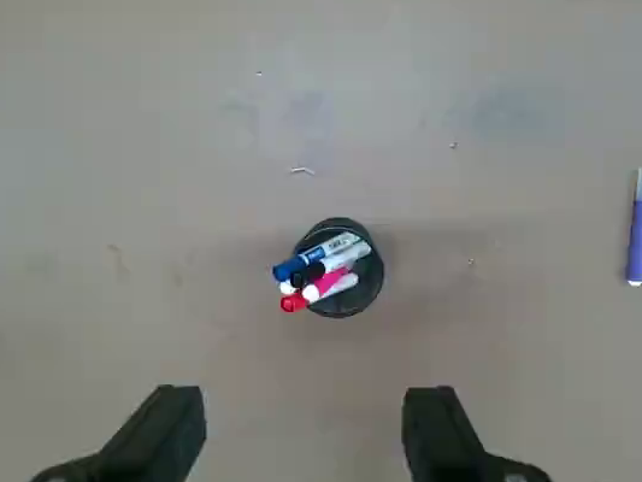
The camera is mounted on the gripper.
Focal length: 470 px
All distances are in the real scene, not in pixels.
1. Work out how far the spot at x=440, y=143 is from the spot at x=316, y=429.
about 374 mm
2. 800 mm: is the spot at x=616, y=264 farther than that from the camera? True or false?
false
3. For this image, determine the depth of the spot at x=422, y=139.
about 509 mm
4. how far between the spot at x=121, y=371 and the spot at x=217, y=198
about 249 mm
